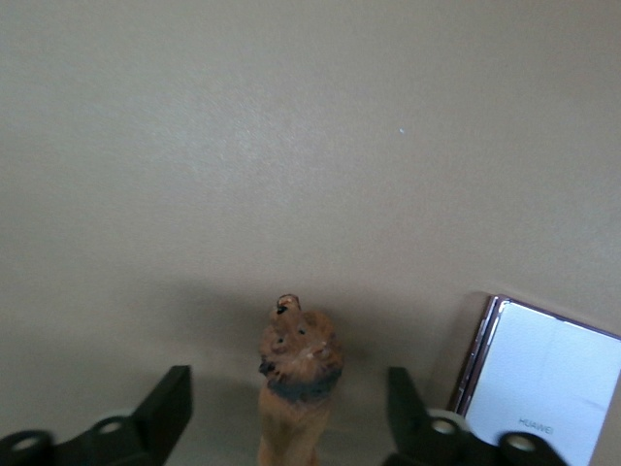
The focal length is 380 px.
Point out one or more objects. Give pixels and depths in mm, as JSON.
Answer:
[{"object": "lion statue", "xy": [296, 373], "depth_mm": 144}]

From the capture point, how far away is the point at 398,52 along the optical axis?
199mm

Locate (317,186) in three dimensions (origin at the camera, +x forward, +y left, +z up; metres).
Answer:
(0.200, -0.002, 0.027)

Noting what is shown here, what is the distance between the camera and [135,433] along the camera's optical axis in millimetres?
106

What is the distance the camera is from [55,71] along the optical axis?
0.637 ft

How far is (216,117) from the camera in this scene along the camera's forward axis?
19.8 cm

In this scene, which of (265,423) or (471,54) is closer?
(265,423)

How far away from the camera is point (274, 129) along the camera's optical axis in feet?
0.653

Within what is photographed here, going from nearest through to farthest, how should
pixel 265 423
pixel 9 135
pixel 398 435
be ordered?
1. pixel 398 435
2. pixel 265 423
3. pixel 9 135

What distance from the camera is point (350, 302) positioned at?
0.202 meters

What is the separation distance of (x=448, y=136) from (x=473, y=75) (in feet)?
0.116

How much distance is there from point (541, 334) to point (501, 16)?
6.73 inches

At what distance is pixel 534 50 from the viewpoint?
20.1 cm

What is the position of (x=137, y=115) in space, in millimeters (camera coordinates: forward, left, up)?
(196, 93, 64)

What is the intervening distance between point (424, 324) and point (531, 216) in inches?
3.27

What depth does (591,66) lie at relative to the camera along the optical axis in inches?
7.96

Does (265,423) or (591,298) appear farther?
(591,298)

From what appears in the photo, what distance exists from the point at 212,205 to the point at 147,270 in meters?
0.049
